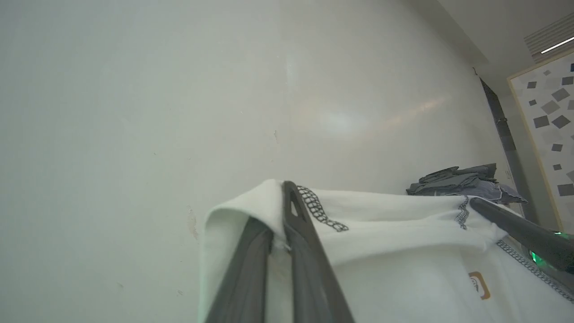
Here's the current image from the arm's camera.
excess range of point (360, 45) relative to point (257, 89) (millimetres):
438
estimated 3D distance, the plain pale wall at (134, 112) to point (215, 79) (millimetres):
253
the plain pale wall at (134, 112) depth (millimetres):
537
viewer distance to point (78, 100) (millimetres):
482
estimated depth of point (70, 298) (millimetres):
394
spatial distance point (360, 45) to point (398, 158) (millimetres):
658
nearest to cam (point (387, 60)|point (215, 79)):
point (215, 79)
